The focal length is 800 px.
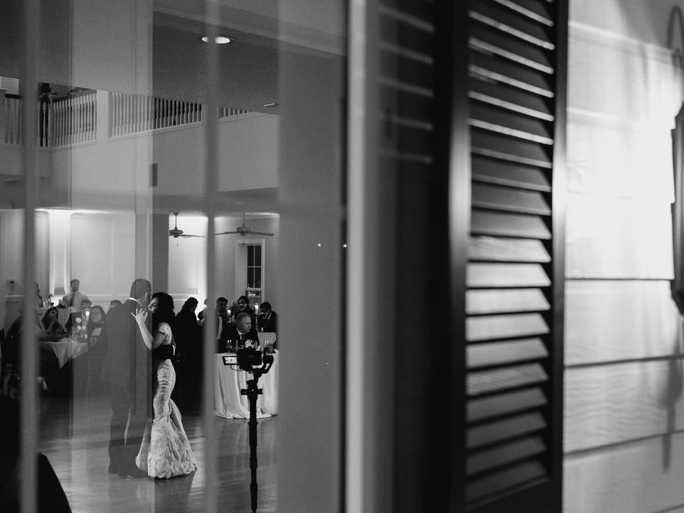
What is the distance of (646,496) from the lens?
1.47m

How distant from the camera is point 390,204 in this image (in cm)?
108

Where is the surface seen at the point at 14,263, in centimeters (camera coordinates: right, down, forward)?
(-75, 2, 189)

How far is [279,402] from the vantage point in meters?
1.24

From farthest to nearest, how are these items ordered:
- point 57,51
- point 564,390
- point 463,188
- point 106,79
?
point 106,79 → point 57,51 → point 564,390 → point 463,188

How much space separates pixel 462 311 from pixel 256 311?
0.91 m

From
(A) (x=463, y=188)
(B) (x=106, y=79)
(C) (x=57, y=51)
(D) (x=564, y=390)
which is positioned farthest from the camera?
(B) (x=106, y=79)

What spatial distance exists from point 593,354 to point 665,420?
0.90ft

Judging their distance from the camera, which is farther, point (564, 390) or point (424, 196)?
point (564, 390)

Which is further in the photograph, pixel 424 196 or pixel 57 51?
pixel 57 51

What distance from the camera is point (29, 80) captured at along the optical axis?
3.23 feet

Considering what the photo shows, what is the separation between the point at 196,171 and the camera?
18.4ft

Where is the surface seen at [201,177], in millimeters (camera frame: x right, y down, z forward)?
(-882, -498, 5117)

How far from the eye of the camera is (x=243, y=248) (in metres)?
2.20

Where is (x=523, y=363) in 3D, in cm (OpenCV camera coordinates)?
(27, 16, 116)

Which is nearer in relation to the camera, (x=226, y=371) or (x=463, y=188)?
(x=463, y=188)

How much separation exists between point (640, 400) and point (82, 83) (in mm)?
5233

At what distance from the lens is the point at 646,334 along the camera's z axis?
148 cm

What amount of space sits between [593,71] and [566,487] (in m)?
0.72

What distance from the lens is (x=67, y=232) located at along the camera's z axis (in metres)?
3.91

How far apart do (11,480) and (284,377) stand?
141 cm

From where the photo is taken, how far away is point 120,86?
6.12 m

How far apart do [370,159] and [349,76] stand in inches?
4.6
